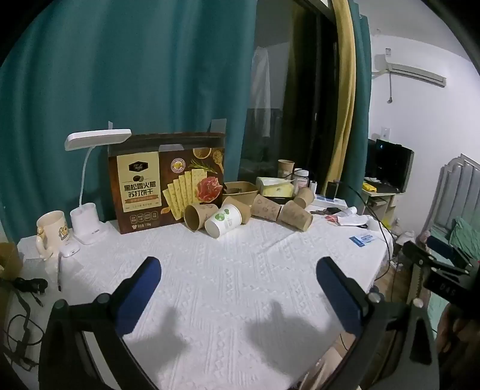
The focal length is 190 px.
(1) If you flipped this picture across its horizontal axis, on which side of the white desk lamp would the white paper cup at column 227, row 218 be: left or right?
Solution: right
(2) If I'm facing the camera, should I look to my left or right of the white paper cup to find the white desk lamp?
Solution: right
